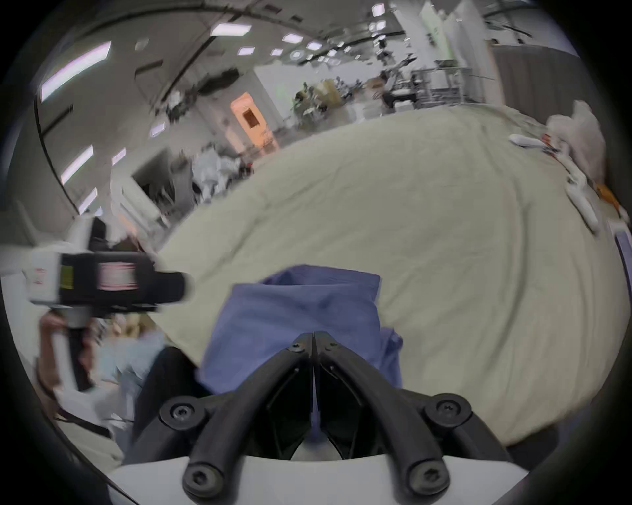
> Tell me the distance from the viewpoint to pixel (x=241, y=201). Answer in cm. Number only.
64.3
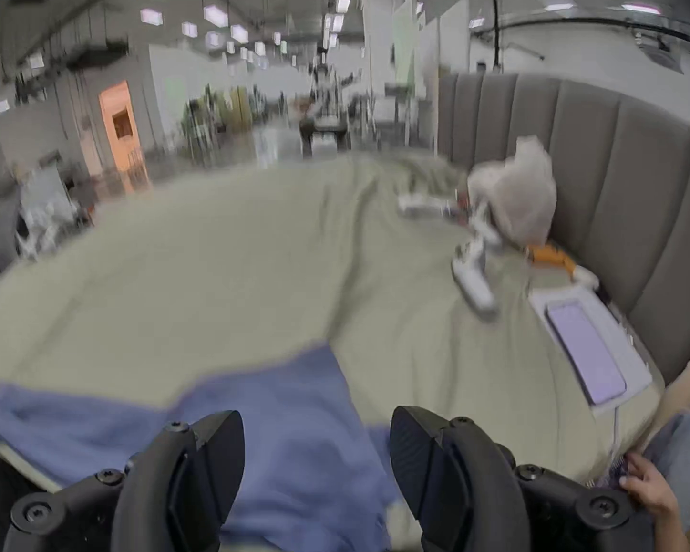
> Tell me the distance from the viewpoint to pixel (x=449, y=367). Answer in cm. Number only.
28.1
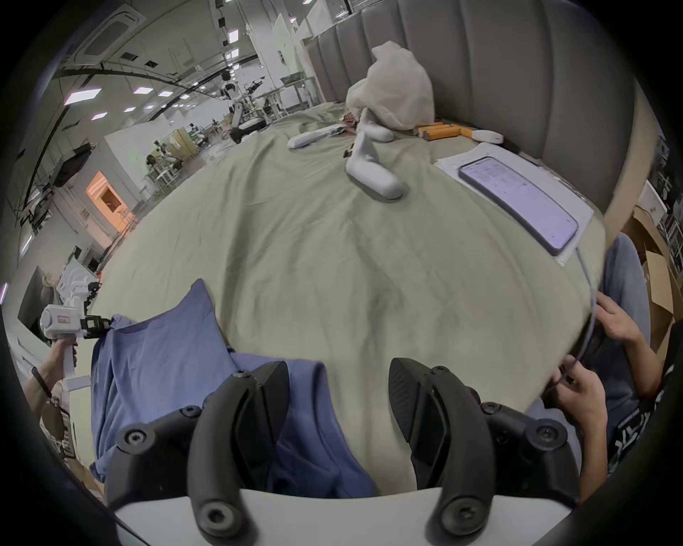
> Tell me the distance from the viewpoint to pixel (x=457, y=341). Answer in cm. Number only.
11.9
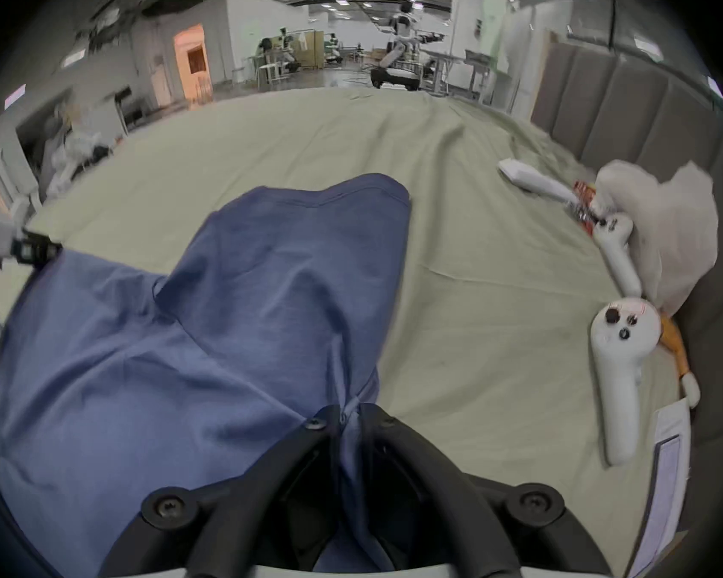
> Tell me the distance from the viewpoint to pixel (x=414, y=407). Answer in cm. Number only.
11.2
